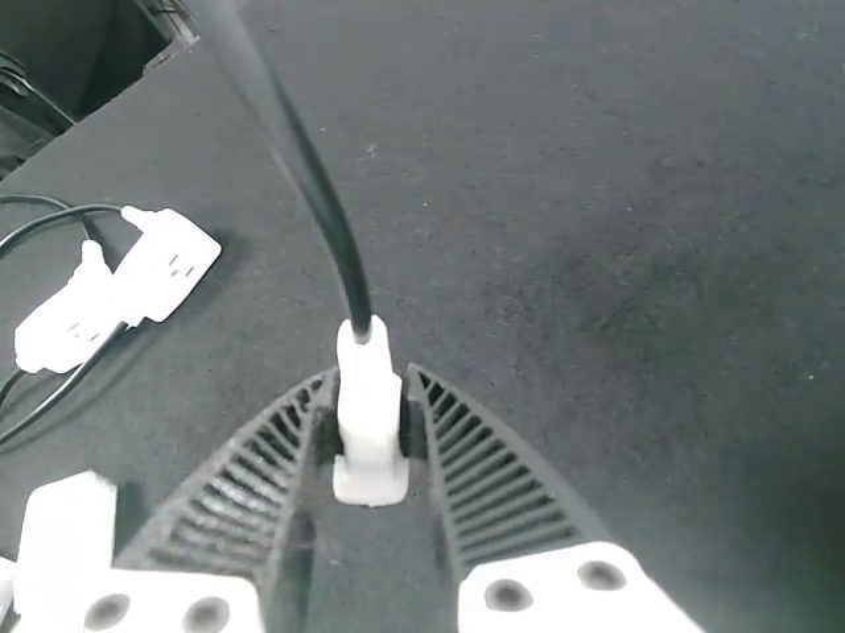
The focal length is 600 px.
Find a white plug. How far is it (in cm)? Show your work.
Position in the image: (367, 442)
Edge pixels: (337, 411), (399, 411)
Apparent size = 399 − 337 = 62 px
Real size ≈ 1.2 cm
Depth = focal length × real size ÷ apparent size = 600 × 1.2 ÷ 62 = 11.6 cm
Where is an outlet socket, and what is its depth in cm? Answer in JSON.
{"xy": [169, 263], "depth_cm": 28.1}
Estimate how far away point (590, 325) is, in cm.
22.7
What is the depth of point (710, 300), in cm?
21.7
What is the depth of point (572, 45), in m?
0.279
